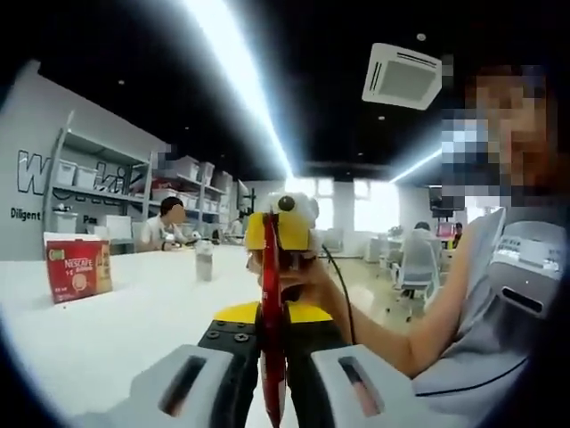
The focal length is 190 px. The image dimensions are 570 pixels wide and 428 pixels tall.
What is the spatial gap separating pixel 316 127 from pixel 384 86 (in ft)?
5.202

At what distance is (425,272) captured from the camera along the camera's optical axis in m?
1.321

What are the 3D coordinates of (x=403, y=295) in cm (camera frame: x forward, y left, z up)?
(208.0, -176.4, -112.1)

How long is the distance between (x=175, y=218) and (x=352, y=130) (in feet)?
9.986

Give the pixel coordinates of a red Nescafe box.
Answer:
[77, 271]

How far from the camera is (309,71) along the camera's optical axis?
1.675 meters

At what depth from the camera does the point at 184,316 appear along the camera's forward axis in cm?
38.2

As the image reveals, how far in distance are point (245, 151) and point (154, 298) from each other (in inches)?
156.65

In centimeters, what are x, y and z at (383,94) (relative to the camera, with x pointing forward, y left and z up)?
(162.2, -123.2, 143.6)

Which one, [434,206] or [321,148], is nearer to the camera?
[434,206]

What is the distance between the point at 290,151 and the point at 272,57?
2.506 meters

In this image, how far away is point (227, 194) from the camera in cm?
486.1

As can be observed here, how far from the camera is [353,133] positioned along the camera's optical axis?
298.9cm

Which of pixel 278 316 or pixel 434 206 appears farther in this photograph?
pixel 434 206

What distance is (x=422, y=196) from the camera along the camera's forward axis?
4.398 metres

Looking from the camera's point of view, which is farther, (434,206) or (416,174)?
(416,174)

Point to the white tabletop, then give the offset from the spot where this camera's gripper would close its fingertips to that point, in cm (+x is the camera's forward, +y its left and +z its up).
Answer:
[134, 320], offset (16.5, 33.6, -19.2)

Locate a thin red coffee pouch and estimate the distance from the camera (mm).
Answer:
(271,329), 89 mm

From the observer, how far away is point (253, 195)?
241.5 cm

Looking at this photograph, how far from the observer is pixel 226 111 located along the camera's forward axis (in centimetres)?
252.1
